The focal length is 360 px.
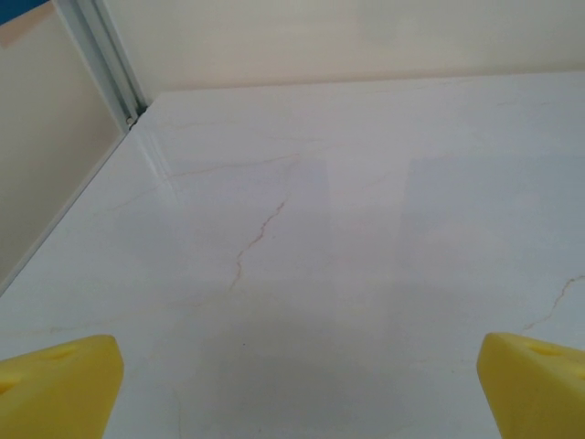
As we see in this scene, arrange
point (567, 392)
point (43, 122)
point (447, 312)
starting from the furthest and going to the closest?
point (43, 122) → point (447, 312) → point (567, 392)

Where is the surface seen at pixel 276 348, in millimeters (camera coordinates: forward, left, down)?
(217, 10, 79)

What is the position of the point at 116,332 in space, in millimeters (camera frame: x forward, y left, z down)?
(237, 118, 75)

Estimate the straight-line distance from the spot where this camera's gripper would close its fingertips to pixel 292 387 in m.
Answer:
0.123

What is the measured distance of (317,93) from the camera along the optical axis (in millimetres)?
438

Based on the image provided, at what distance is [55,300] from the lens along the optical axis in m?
0.262

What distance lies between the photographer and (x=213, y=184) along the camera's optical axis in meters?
0.337

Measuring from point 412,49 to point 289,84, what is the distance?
0.155 meters

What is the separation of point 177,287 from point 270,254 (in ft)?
0.231

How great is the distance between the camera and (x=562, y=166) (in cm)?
30.0

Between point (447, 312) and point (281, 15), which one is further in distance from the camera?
point (281, 15)

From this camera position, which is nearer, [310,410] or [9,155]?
[310,410]

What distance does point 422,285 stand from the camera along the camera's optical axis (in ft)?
0.776

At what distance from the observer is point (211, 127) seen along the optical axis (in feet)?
1.347

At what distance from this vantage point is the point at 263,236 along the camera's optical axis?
28.4 cm

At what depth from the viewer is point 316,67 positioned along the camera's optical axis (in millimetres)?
449

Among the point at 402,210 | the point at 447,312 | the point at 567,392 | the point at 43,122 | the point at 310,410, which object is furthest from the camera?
the point at 43,122

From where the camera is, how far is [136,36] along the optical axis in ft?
1.474

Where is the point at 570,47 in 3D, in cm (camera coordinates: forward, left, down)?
(39.9, -31.1, -19.2)

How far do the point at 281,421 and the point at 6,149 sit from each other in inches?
13.84

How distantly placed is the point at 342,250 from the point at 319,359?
0.084 m

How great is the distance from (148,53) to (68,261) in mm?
305

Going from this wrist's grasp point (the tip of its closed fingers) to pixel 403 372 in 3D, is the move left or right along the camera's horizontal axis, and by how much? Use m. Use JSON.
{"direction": "right", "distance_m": 0.060}

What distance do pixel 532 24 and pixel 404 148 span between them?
216mm

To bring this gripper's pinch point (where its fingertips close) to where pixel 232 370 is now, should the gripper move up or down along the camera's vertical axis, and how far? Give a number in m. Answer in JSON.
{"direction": "down", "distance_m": 0.055}

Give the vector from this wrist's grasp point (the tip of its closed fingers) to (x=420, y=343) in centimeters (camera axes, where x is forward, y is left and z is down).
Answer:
(11.6, -7.3, 3.8)
